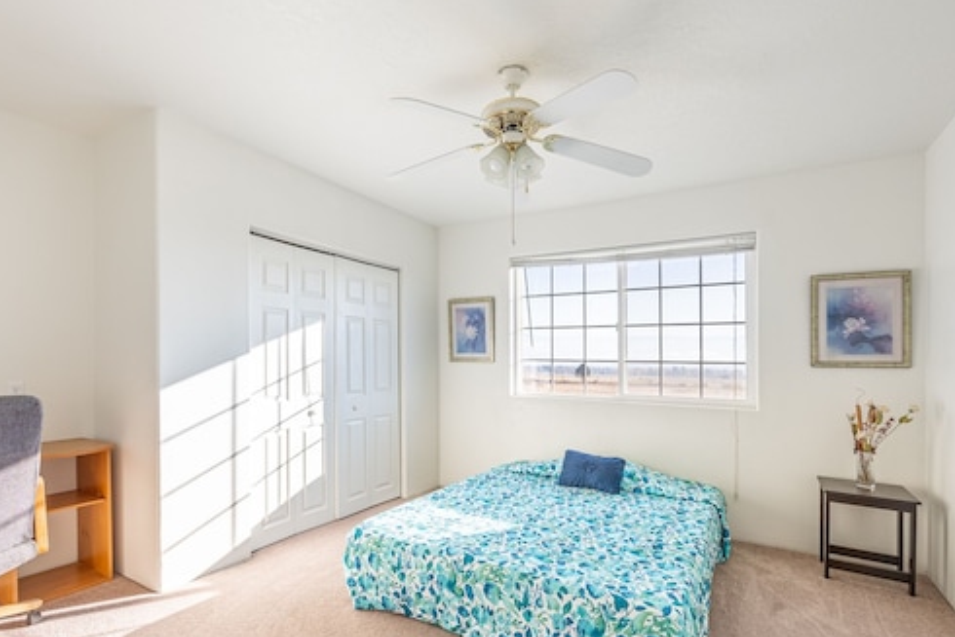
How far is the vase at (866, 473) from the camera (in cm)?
322.5
